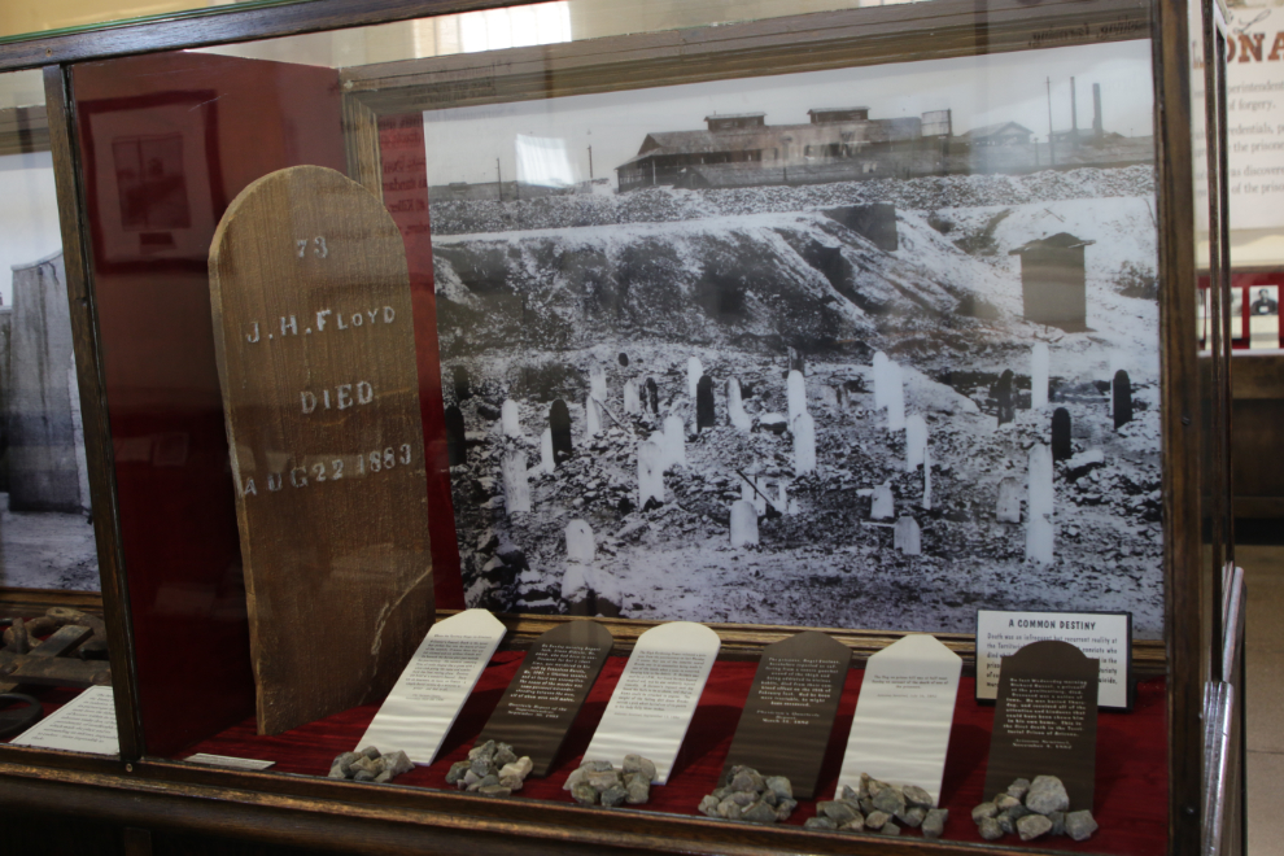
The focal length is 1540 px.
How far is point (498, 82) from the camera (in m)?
2.076
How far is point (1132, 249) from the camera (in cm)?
188.5
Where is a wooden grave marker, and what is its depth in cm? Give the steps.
Pixel: (323, 439)
Opposite edges: (304, 166), (339, 707)
Size in the image = √((339 − 304)² + (707 − 166)²) = 542 px
Real size ≈ 71.3 cm
Distance from the camera = focal length × real size / size in the image = 1540 × 71.3 / 542 = 202.6 cm
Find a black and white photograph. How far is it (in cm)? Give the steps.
Pixel: (808, 343)
Opposite edges: (445, 358), (1156, 332)
Size in the image = √((1156 − 445)² + (358 − 332)²) = 711 px
Real size ≈ 93.5 cm
Distance from the camera = focal length × real size / size in the image = 1540 × 93.5 / 711 = 202.5 cm
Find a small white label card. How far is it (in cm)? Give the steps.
Pixel: (904, 715)
Opposite edges: (883, 781), (929, 636)
Size in the image = √((929 − 883)² + (781 − 636)²) = 152 px
Real size ≈ 17.7 cm
Distance from the camera = focal length × real size / size in the image = 1540 × 17.7 / 152 = 179.3 cm
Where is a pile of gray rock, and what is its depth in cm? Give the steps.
Pixel: (879, 809)
Opposite edges: (816, 809), (948, 811)
Size in the image = √((948 − 816)² + (811 − 809)²) = 132 px
Real size ≈ 14.4 cm
Distance from the camera = focal length × real size / size in the image = 1540 × 14.4 / 132 = 168.0 cm
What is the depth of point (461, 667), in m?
2.000
